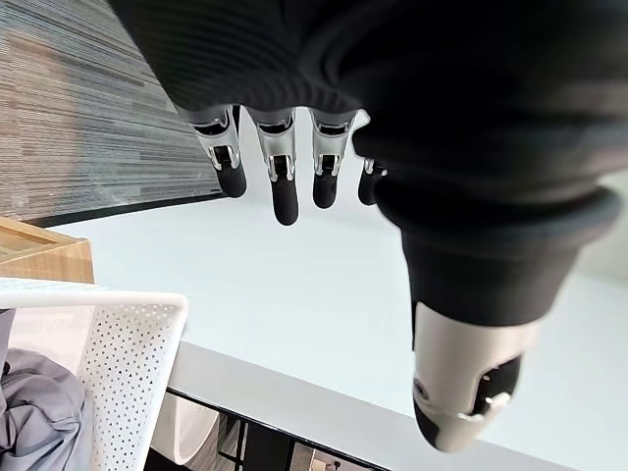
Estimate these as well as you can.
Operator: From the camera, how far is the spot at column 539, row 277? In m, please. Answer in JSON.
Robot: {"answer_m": 0.064}
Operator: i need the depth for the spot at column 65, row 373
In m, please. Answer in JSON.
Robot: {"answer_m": 0.370}
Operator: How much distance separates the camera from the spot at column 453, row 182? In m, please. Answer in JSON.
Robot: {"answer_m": 0.059}
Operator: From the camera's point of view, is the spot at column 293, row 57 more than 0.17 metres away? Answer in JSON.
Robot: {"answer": false}
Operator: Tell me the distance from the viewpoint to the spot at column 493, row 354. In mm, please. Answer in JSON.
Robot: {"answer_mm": 75}
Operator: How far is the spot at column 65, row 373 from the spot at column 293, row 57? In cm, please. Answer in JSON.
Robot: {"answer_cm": 46.9}
